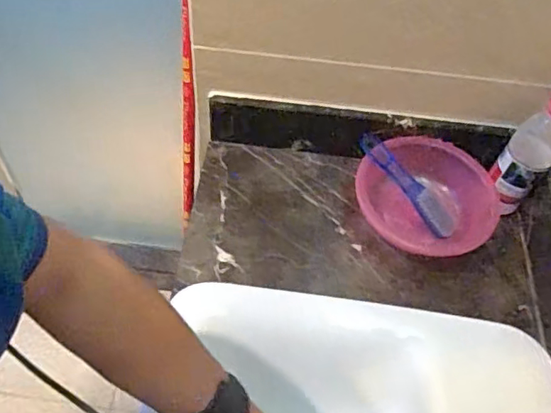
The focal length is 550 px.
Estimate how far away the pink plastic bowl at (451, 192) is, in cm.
80.5
